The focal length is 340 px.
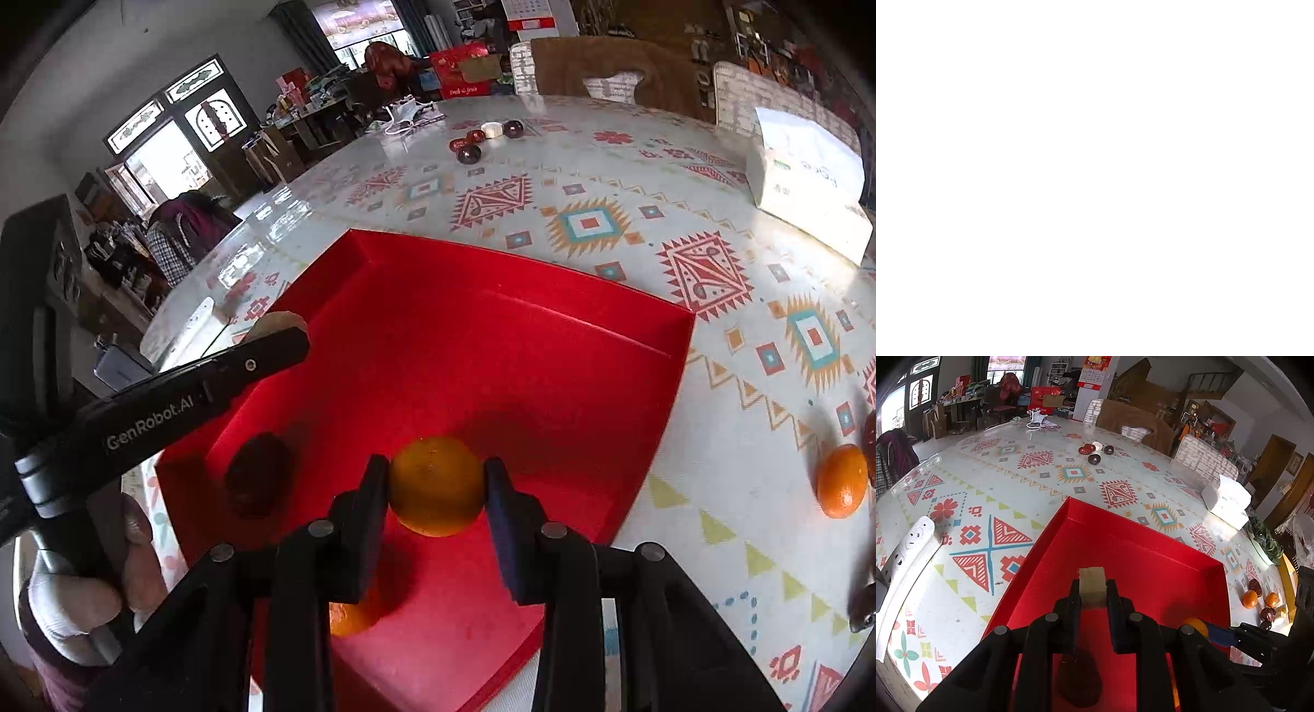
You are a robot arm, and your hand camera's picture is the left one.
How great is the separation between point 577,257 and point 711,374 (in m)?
0.109

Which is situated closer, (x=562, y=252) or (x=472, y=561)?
(x=472, y=561)

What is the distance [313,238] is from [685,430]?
36.4cm

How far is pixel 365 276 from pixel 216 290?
0.879 feet

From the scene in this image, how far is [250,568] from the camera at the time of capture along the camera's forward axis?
0.209 ft

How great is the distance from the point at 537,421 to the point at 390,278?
14.5 centimetres

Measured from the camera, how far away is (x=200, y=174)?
305.1 centimetres

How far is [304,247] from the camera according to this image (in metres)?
0.320

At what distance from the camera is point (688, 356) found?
13.1cm

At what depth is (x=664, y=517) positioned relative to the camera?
102 mm

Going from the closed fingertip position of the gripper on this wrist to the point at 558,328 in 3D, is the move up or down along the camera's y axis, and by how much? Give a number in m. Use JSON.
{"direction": "up", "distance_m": 0.062}

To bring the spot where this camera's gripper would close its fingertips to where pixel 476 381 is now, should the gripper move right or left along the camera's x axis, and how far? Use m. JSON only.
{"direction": "right", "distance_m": 0.020}

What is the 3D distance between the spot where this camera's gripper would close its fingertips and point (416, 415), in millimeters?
39

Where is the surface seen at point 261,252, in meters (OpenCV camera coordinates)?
(-0.215, -0.158, 0.365)

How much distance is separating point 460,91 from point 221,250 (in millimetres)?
2362

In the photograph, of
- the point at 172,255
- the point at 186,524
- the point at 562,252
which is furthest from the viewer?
the point at 172,255

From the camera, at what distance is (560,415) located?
0.138 m

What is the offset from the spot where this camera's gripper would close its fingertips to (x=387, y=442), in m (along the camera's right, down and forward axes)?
(-0.023, -0.005, 0.030)

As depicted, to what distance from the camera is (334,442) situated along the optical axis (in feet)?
0.556

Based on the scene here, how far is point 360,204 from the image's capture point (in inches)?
13.18

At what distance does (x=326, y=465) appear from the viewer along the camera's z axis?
6.43 inches

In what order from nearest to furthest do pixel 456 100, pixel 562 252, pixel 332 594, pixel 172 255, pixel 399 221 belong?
pixel 332 594, pixel 562 252, pixel 399 221, pixel 456 100, pixel 172 255

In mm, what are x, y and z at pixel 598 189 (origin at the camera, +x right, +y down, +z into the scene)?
(137, -157, 222)

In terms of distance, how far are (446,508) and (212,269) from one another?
0.527m

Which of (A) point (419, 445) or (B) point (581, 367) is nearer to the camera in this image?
(A) point (419, 445)

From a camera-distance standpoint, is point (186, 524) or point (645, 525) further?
point (186, 524)

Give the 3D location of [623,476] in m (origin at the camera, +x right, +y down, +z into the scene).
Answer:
(0.076, 0.039, 0.115)
